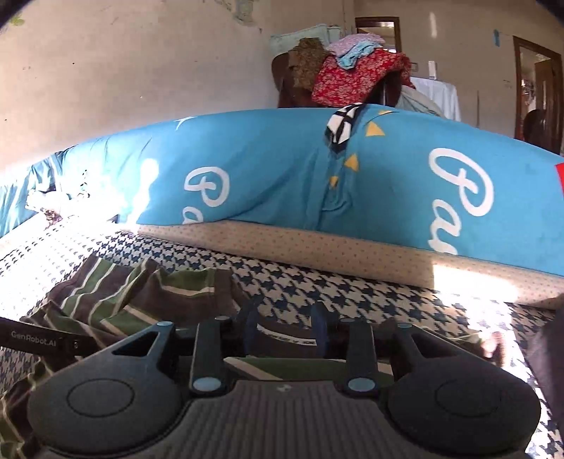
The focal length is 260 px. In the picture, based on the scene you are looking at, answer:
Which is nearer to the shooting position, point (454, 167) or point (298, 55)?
point (454, 167)

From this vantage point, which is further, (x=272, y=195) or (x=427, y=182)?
(x=272, y=195)

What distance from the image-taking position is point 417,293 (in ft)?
0.790

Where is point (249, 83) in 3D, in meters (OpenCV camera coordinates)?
(-0.173, -0.831, 1.157)

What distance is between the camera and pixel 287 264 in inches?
12.12

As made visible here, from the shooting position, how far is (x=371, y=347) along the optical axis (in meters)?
0.074

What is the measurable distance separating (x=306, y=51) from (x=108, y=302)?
127.0cm

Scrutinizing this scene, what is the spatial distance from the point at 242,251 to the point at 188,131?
0.204 meters

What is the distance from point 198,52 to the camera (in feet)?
2.856

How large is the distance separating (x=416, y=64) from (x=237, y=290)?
3.999 meters

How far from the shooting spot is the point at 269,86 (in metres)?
1.279

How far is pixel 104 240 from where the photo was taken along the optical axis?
1.265 ft

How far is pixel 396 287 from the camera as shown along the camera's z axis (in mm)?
255

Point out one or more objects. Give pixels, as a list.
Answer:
- dark garment [550,360]

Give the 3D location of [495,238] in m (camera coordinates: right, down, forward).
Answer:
(0.237, -0.008, 0.222)

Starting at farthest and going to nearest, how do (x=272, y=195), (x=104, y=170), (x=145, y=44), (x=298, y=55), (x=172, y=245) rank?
(x=298, y=55) → (x=145, y=44) → (x=104, y=170) → (x=172, y=245) → (x=272, y=195)

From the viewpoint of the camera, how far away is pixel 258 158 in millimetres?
312

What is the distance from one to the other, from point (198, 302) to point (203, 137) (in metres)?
0.235
